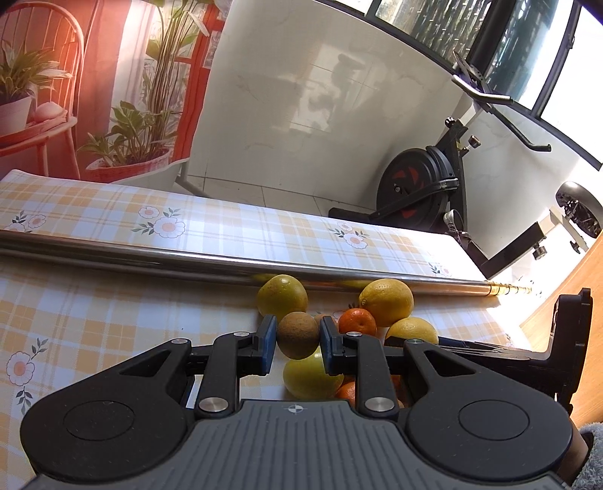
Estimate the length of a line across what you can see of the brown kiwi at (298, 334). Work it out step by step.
True span ≈ 2.6 cm
Endpoints: (298, 311), (298, 360)
Apparent span = 360 - 311 = 49 px
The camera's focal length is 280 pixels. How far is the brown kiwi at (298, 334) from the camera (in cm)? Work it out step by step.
Distance = focal length * true span / apparent span = 280 * 2.6 / 49 = 14.9 cm
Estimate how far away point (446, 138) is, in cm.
103.5
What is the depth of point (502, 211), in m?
1.025
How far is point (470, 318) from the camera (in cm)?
38.1
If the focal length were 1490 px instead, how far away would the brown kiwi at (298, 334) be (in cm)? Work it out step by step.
Distance = focal length * true span / apparent span = 1490 * 2.6 / 49 = 79.1 cm
